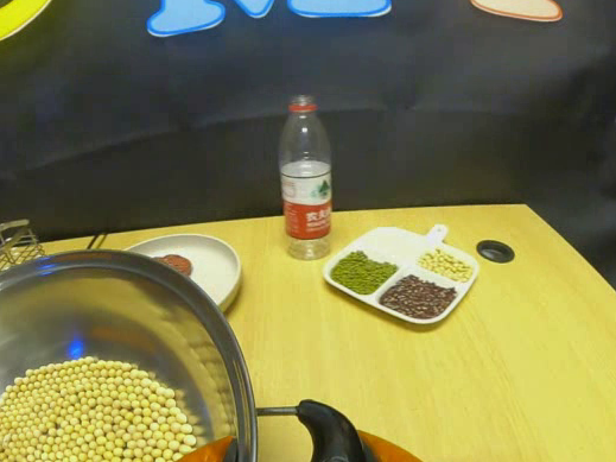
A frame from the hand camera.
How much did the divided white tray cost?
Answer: The photo doesn't show what the tray cost, so I can't tell.
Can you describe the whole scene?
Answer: A light wooden surface stands against a dark backdrop with parts of colourful lettering along the top. On it are a clear bottle, a white dish and a sectioned tray holding green, dark red and pale yellow beans or seeds. In the foreground, a shiny metal bowl holds many round, pale yellow beans, with black and orange parts beside it at the bottom edge.
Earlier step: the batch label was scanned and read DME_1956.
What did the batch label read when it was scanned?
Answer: DME_1956
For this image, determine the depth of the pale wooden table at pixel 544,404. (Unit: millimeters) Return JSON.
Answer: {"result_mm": 259}
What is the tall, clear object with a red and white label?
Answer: It is a plastic bottle.
